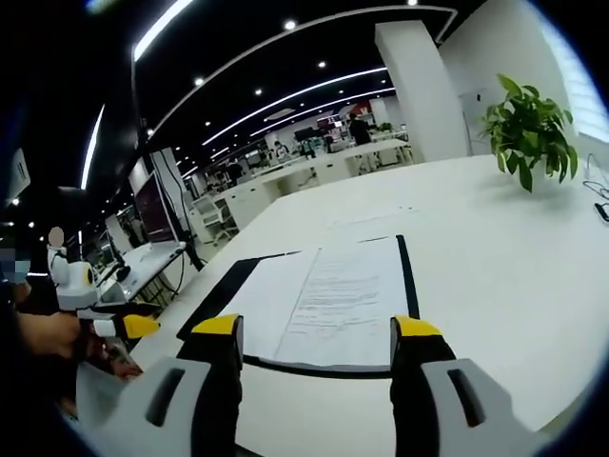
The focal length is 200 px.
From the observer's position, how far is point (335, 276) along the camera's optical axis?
0.368 meters

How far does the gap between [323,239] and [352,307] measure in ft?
0.906

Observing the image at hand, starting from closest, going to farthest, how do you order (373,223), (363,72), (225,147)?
(373,223), (363,72), (225,147)

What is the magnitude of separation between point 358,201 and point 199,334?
0.689 metres

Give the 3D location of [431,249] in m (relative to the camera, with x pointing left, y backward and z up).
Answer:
(-0.232, -0.343, -0.032)

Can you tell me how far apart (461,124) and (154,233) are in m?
3.331

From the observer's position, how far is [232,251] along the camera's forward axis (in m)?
0.699

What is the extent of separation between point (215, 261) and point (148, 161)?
45.0 cm

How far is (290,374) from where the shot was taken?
8.66 inches

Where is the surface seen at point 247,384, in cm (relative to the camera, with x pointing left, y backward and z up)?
(9.2, -21.6, -21.4)

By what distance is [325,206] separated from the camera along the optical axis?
0.800 meters

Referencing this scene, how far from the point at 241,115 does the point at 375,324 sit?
19.189 feet

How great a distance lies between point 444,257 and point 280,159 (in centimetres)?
572.0

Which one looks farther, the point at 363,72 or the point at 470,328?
the point at 363,72

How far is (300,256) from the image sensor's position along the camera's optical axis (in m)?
0.485

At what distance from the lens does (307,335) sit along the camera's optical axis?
26.4cm

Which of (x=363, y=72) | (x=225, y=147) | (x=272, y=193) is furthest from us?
(x=225, y=147)

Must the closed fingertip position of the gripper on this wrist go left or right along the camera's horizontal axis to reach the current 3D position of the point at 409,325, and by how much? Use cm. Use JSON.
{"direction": "right", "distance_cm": 7.0}

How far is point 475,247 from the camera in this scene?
0.293 m

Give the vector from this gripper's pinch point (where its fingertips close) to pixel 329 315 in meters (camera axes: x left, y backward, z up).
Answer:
(-0.022, -0.160, -0.063)

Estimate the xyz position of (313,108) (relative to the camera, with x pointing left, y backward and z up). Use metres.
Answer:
(-0.031, -5.488, 3.974)

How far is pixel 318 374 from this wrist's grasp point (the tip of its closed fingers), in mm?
145

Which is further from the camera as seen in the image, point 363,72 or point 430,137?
point 363,72

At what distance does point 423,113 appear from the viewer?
1.991 metres

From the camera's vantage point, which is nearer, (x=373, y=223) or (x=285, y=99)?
(x=373, y=223)

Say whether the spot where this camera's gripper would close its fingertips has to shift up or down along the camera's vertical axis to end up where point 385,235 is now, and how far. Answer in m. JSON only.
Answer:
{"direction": "up", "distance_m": 0.057}

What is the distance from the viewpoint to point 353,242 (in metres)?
0.475
